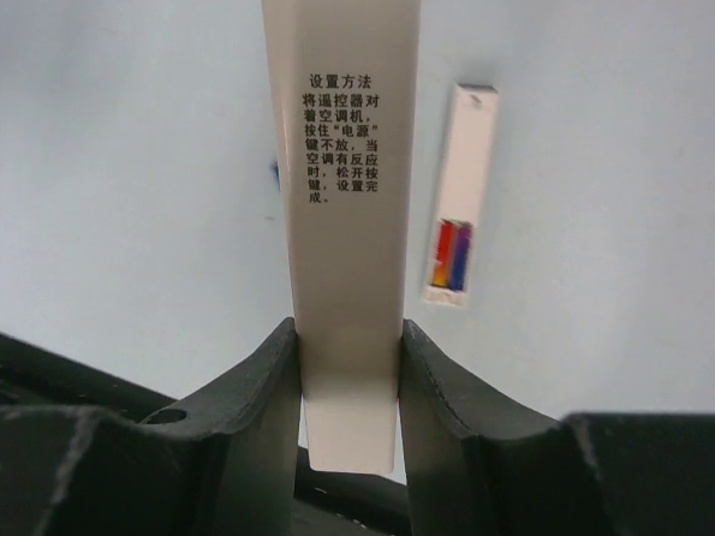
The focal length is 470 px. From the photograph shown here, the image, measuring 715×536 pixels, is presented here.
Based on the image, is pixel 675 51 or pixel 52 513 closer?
pixel 52 513

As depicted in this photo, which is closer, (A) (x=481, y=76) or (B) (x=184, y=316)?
(A) (x=481, y=76)

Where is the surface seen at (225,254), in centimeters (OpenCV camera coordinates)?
(-10.5, -1.1, 37.1)

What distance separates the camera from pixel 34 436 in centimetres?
3.3

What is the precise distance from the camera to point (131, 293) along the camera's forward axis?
0.386m

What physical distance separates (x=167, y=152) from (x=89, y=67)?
10.0cm

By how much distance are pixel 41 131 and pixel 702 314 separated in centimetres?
52.9

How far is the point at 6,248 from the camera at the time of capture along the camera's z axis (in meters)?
0.405

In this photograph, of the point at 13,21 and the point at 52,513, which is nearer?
the point at 52,513

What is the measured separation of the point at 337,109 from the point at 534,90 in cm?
28.1

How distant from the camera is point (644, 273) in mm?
320

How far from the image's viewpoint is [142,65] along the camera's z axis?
1.235 feet

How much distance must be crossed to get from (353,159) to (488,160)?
25.1cm

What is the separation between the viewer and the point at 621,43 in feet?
1.036

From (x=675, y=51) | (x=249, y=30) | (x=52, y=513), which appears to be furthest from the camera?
(x=249, y=30)

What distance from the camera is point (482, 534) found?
6.1cm

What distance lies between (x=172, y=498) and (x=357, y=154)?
0.072 meters

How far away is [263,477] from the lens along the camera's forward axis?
0.083 metres

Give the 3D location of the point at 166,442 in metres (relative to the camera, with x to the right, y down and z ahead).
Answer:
(-0.017, 0.016, 0.042)

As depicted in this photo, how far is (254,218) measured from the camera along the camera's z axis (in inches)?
14.40

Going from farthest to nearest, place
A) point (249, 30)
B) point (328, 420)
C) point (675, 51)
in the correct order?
point (249, 30)
point (675, 51)
point (328, 420)

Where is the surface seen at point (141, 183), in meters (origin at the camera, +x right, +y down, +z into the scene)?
(-0.177, -0.069, 0.381)
